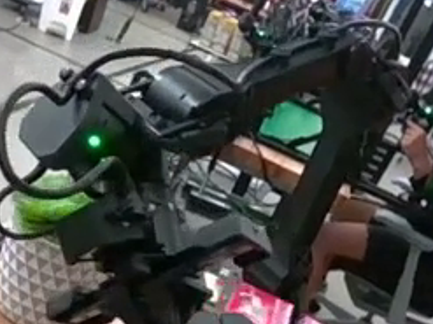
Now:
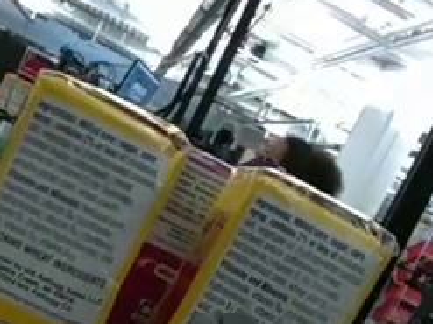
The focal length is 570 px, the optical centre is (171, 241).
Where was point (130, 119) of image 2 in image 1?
moved
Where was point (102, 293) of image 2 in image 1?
moved
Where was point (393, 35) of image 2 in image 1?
out of view
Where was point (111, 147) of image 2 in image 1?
moved
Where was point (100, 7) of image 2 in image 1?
out of view
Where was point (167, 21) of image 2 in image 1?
out of view
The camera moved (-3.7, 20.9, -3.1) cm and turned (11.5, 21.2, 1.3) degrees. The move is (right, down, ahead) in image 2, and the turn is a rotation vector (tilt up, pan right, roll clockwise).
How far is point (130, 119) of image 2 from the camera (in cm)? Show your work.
Same point in image 1: it moved, so can't triangulate
Depth by eye ≈ 15.2 cm
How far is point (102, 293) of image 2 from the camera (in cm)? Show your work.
Same point in image 1: it moved, so can't triangulate
Depth by eye ≈ 16.2 cm
